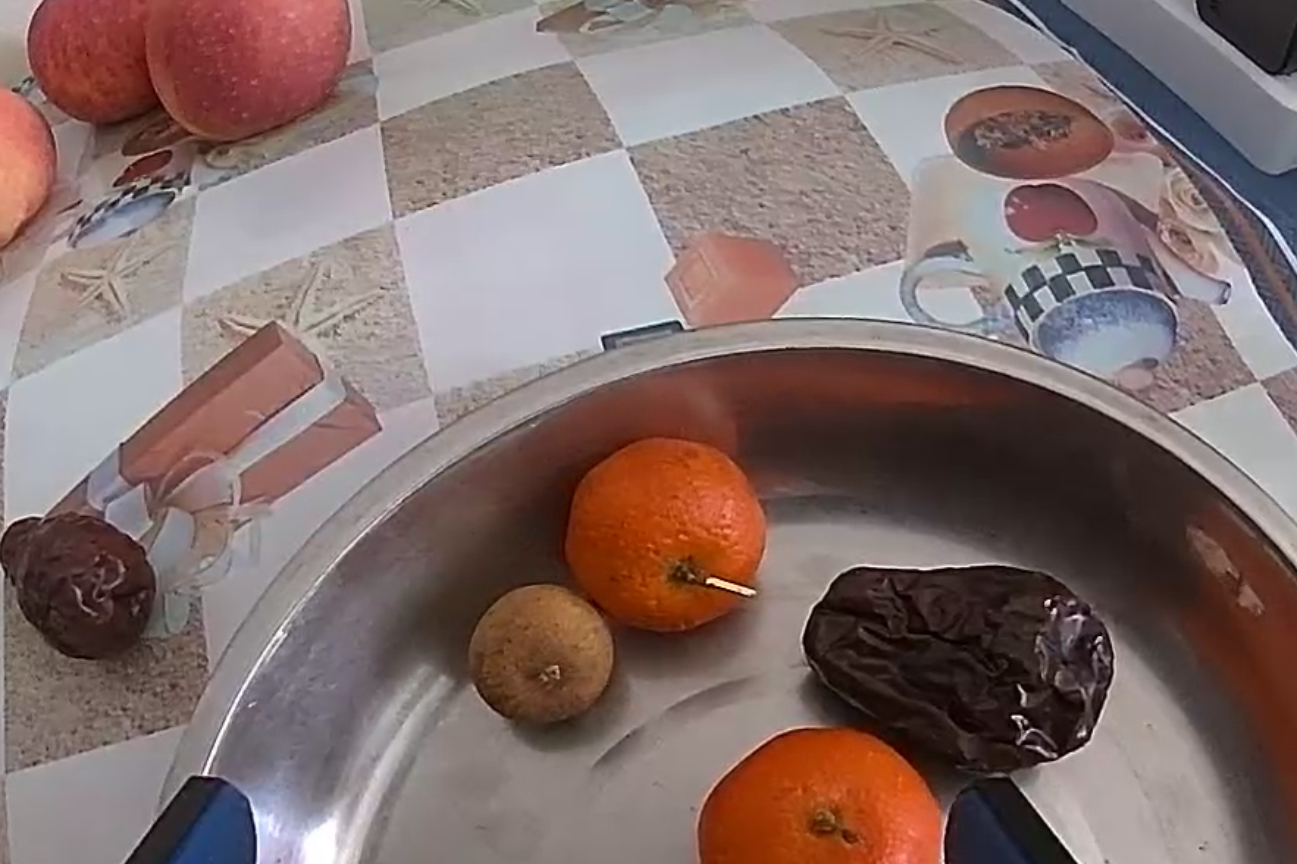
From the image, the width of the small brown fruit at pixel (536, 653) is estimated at 26 mm.
